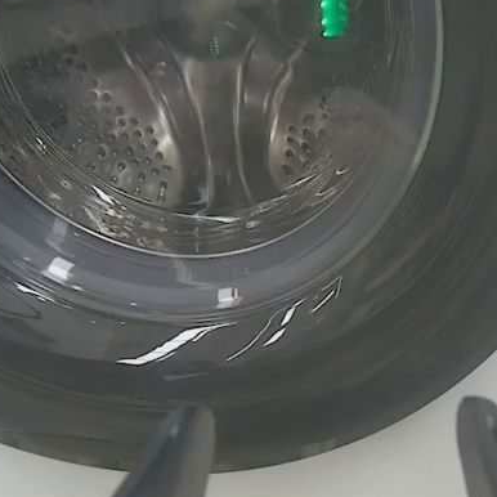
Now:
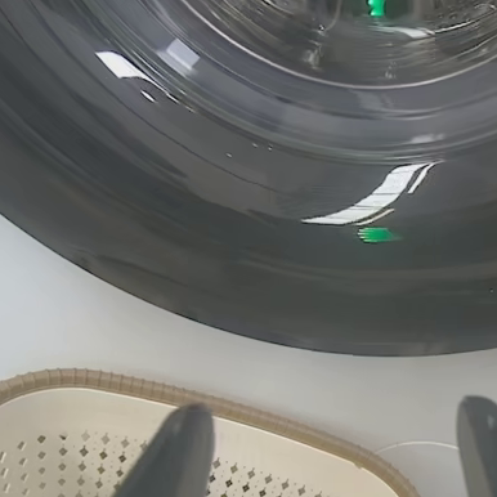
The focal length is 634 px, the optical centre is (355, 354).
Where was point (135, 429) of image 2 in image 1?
out of view
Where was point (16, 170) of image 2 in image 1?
out of view
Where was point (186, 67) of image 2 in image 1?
[67, 275]
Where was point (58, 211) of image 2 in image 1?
out of view
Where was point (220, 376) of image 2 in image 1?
out of view
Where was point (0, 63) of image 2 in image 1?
out of view
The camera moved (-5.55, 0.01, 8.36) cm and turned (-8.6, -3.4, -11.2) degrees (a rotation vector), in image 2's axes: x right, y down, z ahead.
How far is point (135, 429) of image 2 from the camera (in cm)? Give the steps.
In image 1: out of view, so can't triangulate
Estimated depth ~ 41.7 cm
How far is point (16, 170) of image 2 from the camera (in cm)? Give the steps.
In image 1: out of view, so can't triangulate
Estimated depth ~ 29.3 cm
